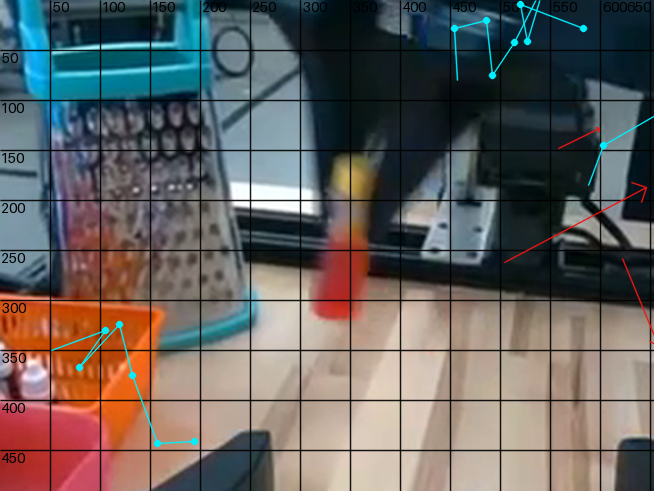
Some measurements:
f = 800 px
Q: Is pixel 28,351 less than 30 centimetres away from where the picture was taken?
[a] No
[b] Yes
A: [a]
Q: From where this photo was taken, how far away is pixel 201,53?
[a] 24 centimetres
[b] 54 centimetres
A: [b]
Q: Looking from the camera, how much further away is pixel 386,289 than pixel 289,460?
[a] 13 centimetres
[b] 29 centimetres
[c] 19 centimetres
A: [c]
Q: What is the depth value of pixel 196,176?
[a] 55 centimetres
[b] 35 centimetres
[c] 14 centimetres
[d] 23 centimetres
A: [a]
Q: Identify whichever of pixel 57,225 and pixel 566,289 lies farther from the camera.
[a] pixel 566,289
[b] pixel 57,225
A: [a]
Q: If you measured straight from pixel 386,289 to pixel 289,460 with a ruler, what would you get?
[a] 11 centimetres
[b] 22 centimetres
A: [b]
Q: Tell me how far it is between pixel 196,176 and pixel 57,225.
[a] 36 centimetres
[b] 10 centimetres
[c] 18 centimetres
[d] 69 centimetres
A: [b]
